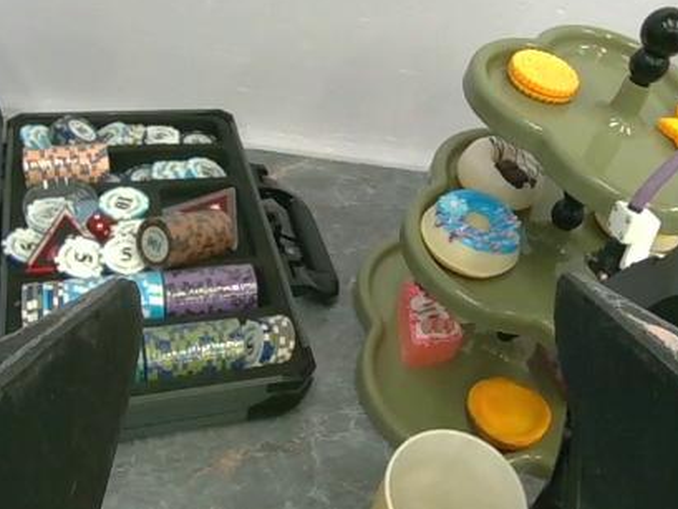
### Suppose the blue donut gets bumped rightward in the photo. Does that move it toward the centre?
no

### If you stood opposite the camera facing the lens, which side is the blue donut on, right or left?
left

